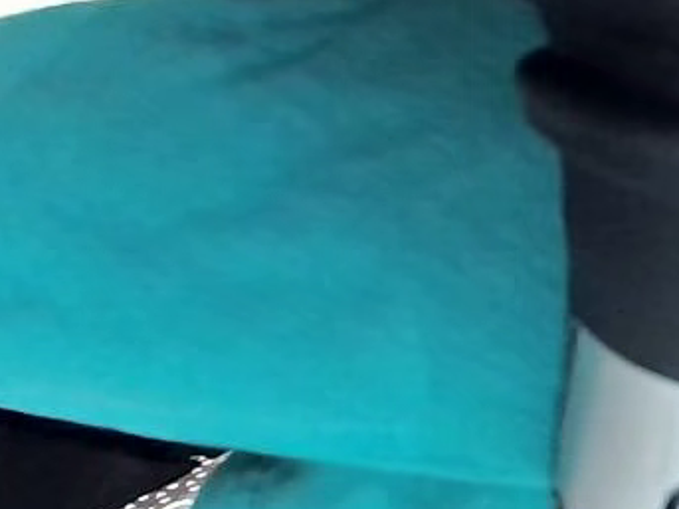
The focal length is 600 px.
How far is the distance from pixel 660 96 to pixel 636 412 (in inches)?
1.54

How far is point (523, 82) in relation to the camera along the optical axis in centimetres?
6.1

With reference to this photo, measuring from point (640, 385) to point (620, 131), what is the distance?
0.032 meters

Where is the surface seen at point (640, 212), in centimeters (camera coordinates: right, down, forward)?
(3.2, -0.4, 5.9)

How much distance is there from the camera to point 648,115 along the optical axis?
0.051 m

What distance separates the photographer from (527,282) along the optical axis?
0.077 metres

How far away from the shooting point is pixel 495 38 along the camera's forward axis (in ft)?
0.246

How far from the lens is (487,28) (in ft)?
0.245

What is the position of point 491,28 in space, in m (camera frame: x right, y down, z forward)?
(0.020, -0.030, 0.075)

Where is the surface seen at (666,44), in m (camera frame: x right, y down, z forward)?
(0.030, -0.019, 0.049)

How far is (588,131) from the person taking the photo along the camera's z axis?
2.20 inches

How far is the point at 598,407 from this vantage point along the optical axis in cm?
7.2

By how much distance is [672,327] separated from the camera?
0.062 meters

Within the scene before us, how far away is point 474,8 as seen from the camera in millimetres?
75
